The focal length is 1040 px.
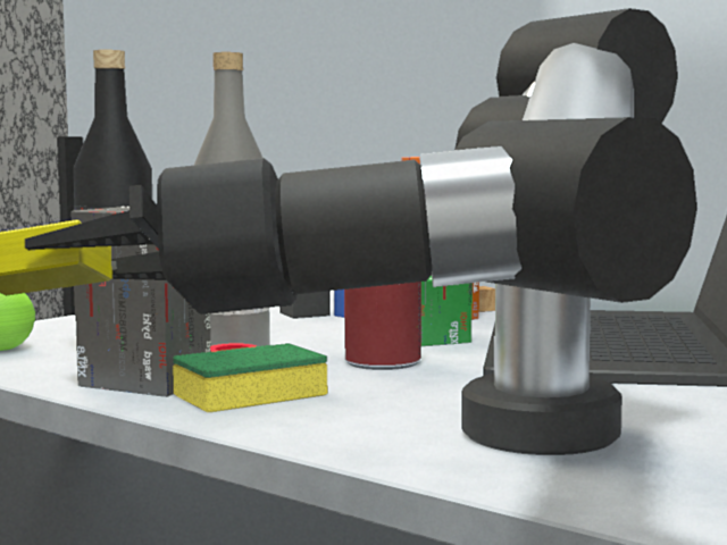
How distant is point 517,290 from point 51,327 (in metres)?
0.688

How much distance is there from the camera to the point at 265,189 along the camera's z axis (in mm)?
489

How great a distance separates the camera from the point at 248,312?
1058 millimetres

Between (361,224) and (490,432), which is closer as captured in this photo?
(361,224)

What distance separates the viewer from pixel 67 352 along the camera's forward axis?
1.072 metres

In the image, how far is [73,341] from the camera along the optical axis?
3.721ft

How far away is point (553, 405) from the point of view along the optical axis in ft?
2.286

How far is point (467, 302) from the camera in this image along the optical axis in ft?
3.607

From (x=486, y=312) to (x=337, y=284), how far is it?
0.813 metres

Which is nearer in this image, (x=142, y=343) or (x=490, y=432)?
(x=490, y=432)

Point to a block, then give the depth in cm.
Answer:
(34,267), 51.4 cm

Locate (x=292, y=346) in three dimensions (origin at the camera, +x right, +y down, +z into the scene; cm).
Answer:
(-6.2, 6.5, 91.3)

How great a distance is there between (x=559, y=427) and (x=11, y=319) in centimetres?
60.4

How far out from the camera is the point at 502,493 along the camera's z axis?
2.053ft

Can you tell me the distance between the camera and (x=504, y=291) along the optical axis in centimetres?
72.6

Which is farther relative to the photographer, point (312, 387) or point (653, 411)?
point (312, 387)

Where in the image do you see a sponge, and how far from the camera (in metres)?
(250, 376), 0.837 metres

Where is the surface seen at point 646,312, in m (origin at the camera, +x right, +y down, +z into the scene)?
(0.335, 0.048, 1.225)

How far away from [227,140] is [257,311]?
0.175 m

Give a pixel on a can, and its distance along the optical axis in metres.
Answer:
(383, 326), 0.966 metres
